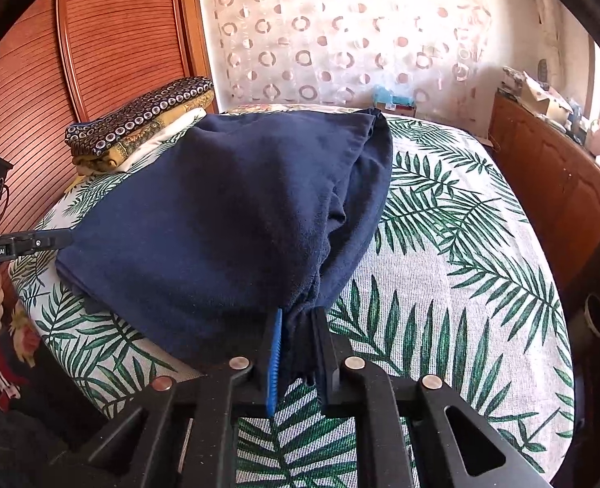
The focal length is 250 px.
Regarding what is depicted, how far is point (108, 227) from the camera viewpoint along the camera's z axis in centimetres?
21.2

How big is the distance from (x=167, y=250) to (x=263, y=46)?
2185 millimetres

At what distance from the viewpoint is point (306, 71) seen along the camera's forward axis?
1711 millimetres

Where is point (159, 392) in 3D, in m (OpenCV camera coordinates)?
(-0.045, 0.047, 0.062)

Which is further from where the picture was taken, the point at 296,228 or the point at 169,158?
the point at 169,158

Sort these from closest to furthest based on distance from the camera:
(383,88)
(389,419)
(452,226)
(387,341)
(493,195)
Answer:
(389,419) < (387,341) < (452,226) < (493,195) < (383,88)

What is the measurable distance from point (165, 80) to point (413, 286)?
1.389 m

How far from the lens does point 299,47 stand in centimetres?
157.5

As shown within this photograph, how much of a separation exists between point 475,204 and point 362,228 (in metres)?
0.157

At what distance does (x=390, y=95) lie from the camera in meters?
1.593

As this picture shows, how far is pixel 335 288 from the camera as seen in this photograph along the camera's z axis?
0.163 m

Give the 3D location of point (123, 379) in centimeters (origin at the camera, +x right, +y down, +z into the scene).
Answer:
(-12.8, 9.7, 13.2)

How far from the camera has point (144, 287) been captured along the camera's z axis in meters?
0.167

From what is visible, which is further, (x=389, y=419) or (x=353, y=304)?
(x=353, y=304)

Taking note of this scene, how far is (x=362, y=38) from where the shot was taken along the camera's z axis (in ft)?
4.597

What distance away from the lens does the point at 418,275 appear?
17.8 cm

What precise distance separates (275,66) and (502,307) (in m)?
2.229

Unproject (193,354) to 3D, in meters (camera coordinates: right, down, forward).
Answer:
(-0.070, 0.072, 0.145)

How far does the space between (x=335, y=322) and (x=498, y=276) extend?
15.2cm

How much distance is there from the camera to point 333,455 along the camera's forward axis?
0.339ft

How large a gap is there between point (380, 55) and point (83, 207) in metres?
2.035

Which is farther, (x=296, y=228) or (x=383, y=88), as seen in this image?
(x=383, y=88)

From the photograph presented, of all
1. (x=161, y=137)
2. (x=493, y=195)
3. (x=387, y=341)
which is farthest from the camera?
(x=161, y=137)
